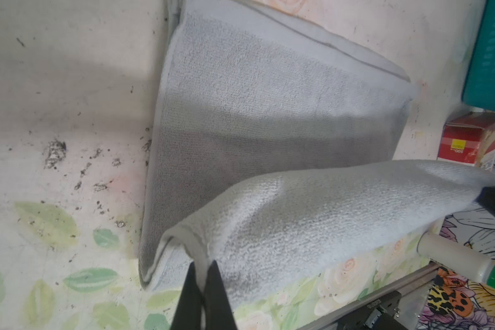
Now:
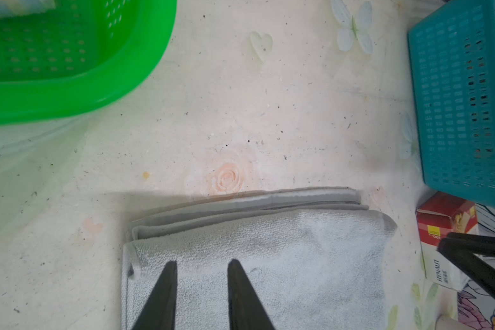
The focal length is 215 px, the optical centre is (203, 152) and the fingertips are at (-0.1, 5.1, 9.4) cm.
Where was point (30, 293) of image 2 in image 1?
[38, 26]
